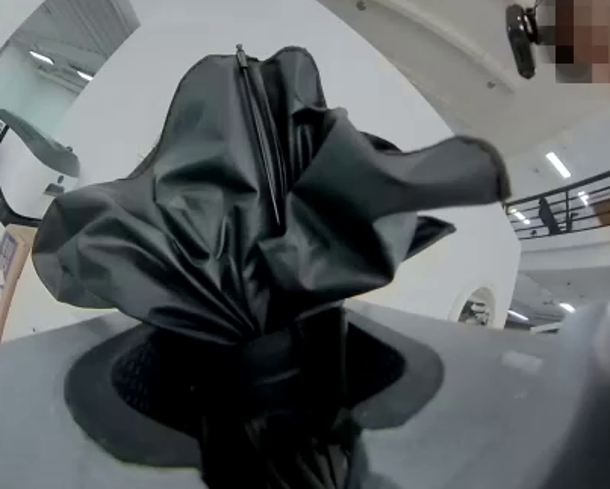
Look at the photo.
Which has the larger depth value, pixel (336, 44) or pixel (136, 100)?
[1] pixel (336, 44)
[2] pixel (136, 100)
1

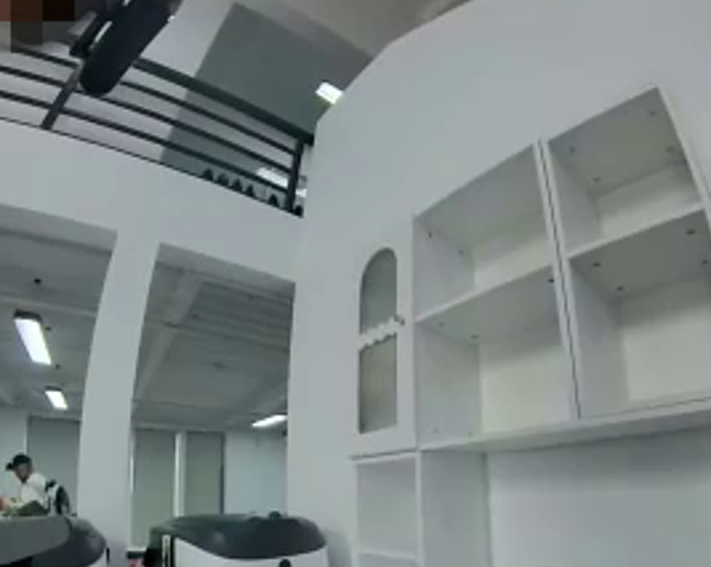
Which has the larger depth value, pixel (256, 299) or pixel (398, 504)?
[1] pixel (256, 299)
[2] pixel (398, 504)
1

